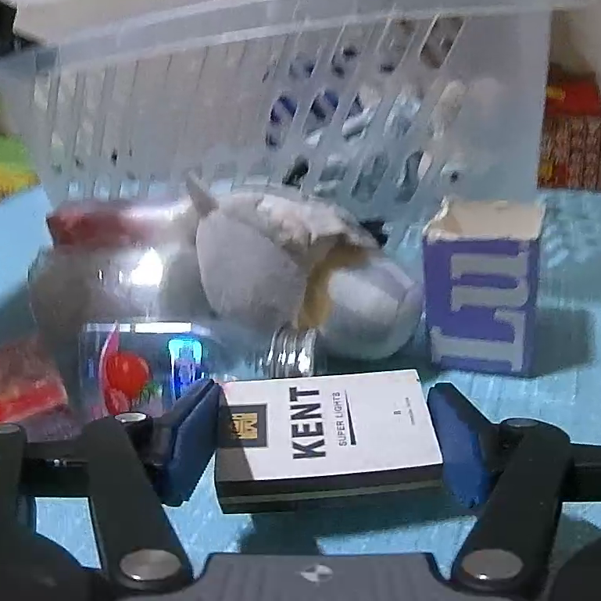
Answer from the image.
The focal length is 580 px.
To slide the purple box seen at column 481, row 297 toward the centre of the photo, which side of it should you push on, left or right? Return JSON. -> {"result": "right"}
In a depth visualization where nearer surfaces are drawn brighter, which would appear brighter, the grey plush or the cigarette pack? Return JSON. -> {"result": "the cigarette pack"}
